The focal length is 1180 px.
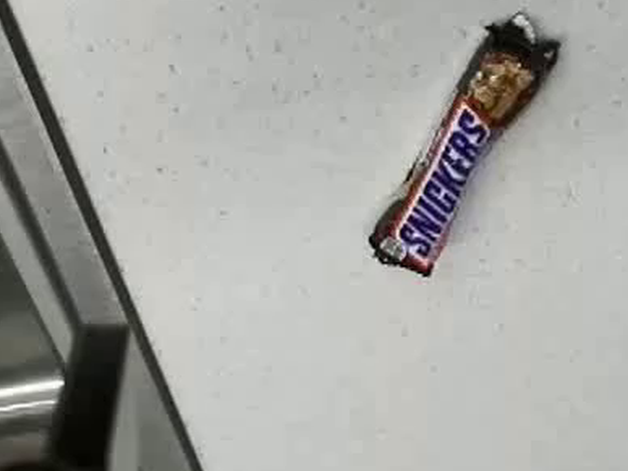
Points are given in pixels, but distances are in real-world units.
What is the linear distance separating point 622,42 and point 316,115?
0.137 meters

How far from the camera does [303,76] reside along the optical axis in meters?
0.527

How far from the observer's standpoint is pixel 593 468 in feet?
2.237

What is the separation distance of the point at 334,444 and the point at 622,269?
0.185m

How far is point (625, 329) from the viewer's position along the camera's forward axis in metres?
0.621

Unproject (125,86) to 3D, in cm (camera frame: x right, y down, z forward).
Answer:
(-8.5, -6.7, 52.5)

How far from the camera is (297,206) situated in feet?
1.860

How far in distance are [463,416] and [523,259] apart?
109mm

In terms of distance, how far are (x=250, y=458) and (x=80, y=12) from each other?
0.285 m

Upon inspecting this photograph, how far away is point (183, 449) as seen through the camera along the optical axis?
0.662 meters

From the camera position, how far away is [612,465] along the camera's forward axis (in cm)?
68.0

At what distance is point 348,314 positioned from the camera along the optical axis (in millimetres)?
608

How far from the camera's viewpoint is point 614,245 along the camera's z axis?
1.933 feet

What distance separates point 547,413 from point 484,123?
20.6cm

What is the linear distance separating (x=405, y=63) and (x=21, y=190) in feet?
0.622

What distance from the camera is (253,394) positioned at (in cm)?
63.9

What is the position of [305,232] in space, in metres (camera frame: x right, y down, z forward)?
(-0.005, -0.002, 0.576)

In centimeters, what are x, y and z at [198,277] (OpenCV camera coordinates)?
(-5.9, 2.1, 59.1)
